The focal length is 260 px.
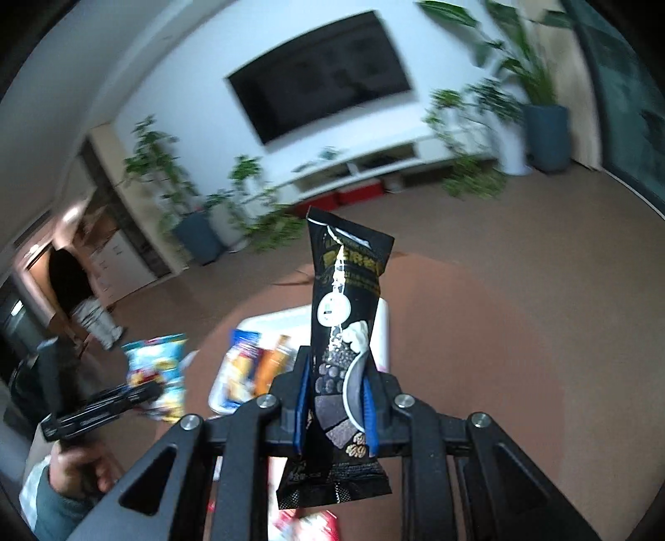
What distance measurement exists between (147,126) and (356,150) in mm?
1992

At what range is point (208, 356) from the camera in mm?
471

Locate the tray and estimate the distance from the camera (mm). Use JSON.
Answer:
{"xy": [385, 333], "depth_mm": 338}

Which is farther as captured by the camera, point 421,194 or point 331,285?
point 421,194

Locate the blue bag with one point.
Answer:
[160,371]

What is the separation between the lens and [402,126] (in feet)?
5.122

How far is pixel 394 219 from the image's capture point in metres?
1.523

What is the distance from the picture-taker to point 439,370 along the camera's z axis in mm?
277

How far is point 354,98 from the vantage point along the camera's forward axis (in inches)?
57.18

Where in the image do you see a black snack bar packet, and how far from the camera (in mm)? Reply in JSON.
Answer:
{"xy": [345, 316], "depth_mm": 104}

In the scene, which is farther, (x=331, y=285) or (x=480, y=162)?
(x=480, y=162)

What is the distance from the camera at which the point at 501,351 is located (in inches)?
9.93

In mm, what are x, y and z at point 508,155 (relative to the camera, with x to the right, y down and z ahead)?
(1203, -906, 1258)

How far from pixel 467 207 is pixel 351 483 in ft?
5.172

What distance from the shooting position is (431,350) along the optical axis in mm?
302

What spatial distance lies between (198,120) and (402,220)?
1.913 m

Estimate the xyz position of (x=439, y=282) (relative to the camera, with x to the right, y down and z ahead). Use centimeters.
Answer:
(16.8, -0.8, 38.1)

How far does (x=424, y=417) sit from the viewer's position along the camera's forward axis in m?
0.068

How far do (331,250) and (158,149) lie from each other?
2619 mm

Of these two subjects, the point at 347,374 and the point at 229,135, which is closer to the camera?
the point at 347,374
